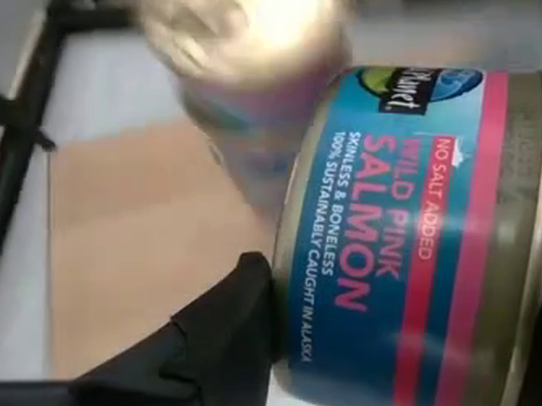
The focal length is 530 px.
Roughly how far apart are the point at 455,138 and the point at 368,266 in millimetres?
26

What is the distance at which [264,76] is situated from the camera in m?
0.19

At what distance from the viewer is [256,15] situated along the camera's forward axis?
7.70 inches

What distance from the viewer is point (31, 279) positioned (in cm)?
40.9

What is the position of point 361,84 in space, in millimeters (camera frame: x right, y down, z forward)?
(18, -23, 101)

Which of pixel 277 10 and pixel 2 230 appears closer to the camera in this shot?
pixel 277 10

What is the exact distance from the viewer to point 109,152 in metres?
0.39

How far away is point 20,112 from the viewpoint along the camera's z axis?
1.484ft

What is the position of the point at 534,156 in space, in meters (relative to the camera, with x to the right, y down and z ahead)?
(0.043, -0.008, 0.080)

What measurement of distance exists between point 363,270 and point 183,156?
0.30 meters

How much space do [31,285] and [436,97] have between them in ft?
1.26

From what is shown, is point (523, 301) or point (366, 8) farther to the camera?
point (366, 8)

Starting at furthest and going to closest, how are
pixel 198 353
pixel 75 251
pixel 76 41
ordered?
pixel 76 41
pixel 75 251
pixel 198 353

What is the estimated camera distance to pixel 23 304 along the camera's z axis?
40.3cm

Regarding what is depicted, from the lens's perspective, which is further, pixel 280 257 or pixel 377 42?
pixel 377 42

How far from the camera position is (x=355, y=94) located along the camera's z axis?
0.324 ft

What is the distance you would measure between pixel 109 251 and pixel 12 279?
10.8 centimetres

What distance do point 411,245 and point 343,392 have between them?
0.102 ft

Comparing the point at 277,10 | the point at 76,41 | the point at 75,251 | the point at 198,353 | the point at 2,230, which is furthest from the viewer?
the point at 76,41

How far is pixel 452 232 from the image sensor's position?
0.08 metres

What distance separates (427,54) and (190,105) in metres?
0.26

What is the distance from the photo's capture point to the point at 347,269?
8.4cm

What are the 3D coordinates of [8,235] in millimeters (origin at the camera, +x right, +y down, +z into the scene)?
(-202, 25, 432)
